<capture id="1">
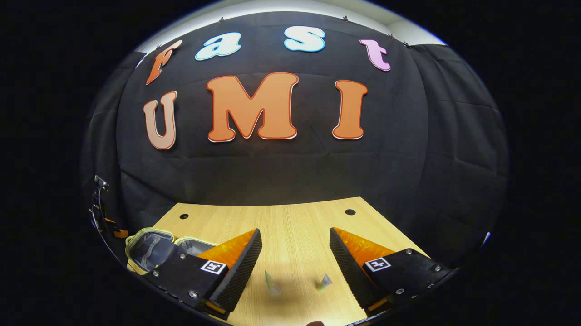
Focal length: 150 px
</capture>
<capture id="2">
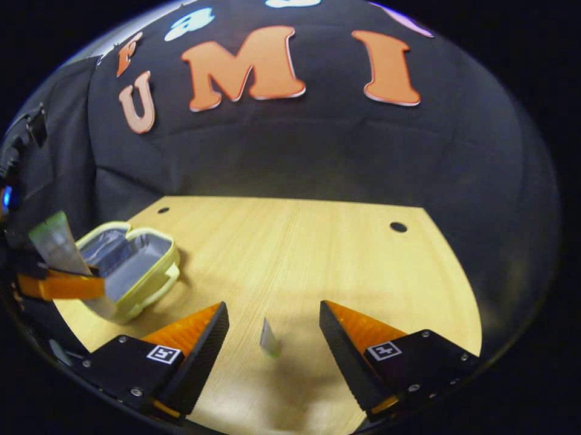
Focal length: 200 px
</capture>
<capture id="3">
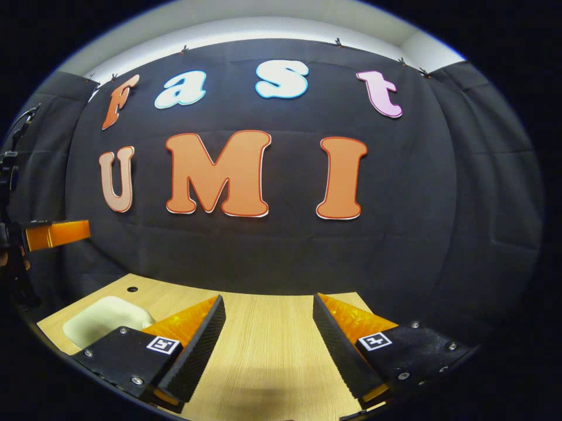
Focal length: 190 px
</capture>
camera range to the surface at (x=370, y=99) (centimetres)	52
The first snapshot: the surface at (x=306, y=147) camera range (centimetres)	59
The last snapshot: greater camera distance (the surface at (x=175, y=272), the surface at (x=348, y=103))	surface at (x=175, y=272)
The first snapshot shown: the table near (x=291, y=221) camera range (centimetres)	59
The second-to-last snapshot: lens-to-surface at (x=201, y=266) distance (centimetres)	39
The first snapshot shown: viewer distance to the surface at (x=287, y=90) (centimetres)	48
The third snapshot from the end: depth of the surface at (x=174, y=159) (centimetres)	54
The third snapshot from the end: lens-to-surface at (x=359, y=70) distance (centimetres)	46
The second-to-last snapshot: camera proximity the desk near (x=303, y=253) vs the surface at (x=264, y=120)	desk near (x=303, y=253)
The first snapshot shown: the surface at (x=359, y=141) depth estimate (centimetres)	61
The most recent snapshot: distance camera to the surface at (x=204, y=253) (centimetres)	63
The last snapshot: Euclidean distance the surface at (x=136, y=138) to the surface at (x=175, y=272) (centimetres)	65
